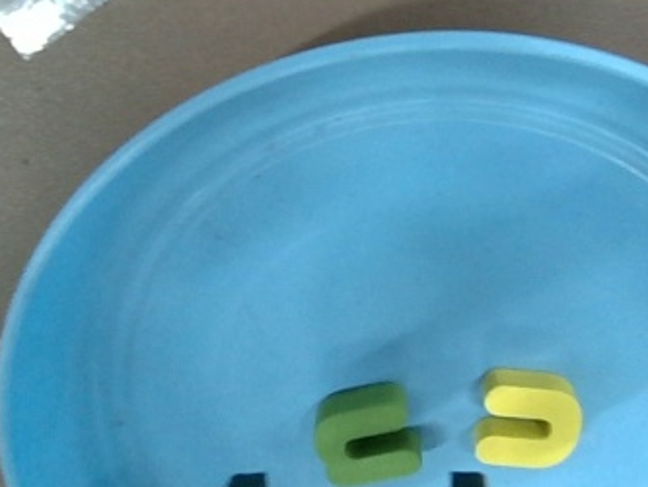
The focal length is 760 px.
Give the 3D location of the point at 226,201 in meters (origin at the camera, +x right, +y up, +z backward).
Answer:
(-0.020, 0.009, -0.164)

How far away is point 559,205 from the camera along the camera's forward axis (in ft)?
0.518

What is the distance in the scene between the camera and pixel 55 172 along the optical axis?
0.176m

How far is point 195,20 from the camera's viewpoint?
15.8cm

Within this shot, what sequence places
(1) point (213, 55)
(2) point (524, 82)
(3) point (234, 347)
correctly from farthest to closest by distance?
(3) point (234, 347)
(1) point (213, 55)
(2) point (524, 82)

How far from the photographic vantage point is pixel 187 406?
7.38 inches

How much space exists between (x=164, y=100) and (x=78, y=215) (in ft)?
0.104

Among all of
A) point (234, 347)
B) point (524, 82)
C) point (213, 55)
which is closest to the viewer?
point (524, 82)

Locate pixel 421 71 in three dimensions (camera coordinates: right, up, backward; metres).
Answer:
(0.019, 0.033, -0.142)

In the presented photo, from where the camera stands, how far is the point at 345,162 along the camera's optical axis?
0.158 meters

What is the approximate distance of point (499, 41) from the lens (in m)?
0.129

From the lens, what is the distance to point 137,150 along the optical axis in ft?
0.474

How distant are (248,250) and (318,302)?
2.0cm

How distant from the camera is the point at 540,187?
156 millimetres

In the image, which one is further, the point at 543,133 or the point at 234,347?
the point at 234,347

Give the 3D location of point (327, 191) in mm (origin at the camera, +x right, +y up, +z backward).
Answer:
(1, 11, -162)

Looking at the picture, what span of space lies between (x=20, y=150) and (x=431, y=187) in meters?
0.091

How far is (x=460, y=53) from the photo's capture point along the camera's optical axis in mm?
133

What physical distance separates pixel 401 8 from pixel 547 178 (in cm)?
4.6

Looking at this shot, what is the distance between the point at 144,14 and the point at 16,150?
4.4 centimetres

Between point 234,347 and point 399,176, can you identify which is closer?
point 399,176

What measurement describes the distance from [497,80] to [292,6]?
0.045 metres
